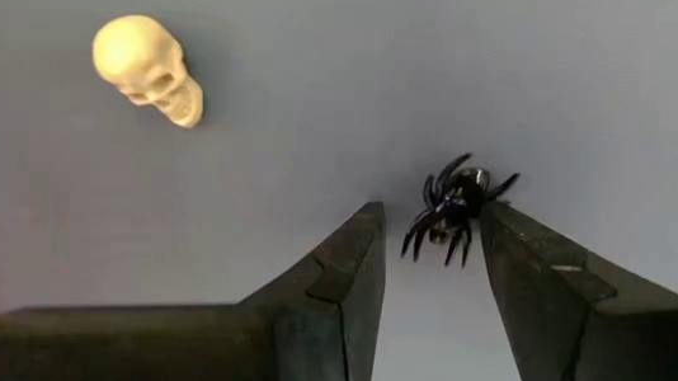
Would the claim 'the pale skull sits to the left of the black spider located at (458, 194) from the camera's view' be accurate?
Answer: yes
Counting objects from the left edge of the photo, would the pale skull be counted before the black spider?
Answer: yes
